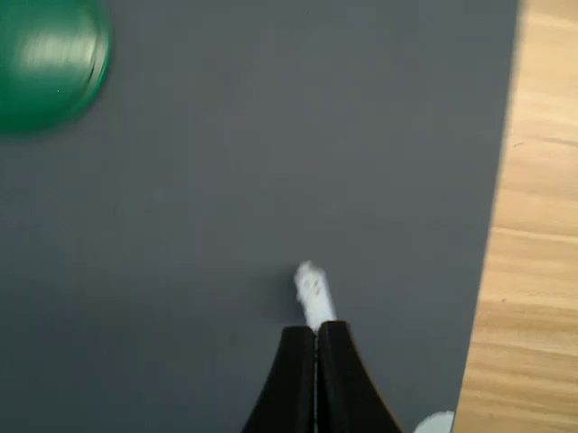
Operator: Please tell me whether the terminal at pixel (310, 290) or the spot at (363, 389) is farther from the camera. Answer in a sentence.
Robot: Of the pair the terminal at pixel (310, 290) and the spot at (363, 389), the one farther out is the terminal at pixel (310, 290).
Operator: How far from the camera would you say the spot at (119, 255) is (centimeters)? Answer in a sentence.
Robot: Looking through the camera, the spot at (119, 255) is about 26.1 centimeters away.
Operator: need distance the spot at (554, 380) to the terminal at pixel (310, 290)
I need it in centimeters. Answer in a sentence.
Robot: The straight-line distance between the spot at (554, 380) and the terminal at pixel (310, 290) is 14.4 centimeters.
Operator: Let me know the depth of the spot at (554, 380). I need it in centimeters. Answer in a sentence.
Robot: The distance from the camera to the spot at (554, 380) is 29.2 centimeters.
